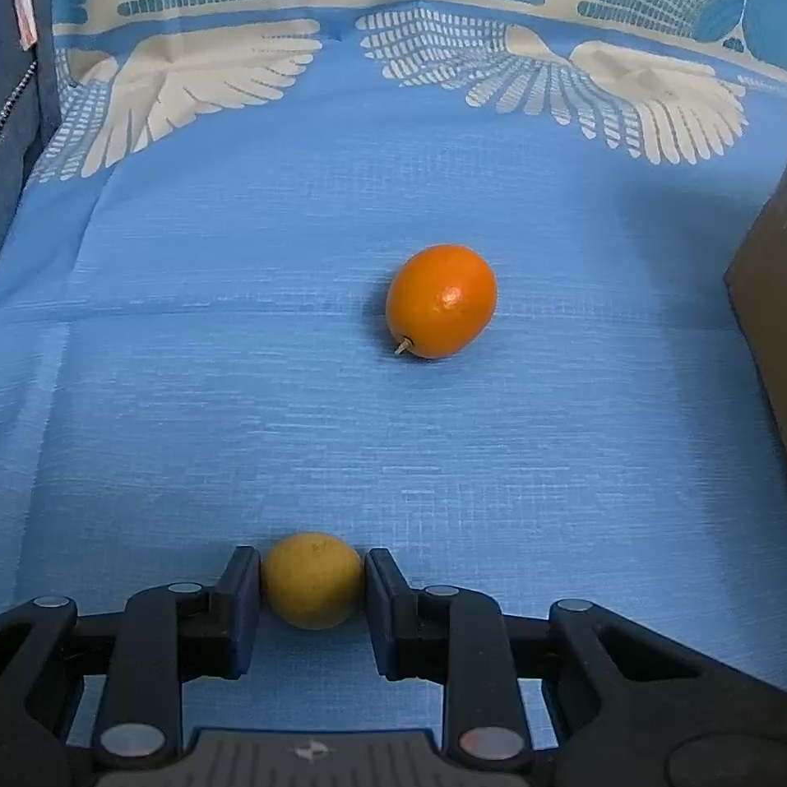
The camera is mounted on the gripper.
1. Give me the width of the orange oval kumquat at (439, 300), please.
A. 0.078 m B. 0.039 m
B
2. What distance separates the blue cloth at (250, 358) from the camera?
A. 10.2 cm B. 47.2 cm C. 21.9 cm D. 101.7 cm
C
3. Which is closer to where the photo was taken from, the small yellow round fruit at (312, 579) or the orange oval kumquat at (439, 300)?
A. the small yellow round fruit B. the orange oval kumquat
A
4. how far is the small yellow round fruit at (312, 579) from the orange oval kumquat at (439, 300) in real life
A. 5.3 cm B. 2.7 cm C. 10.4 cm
C
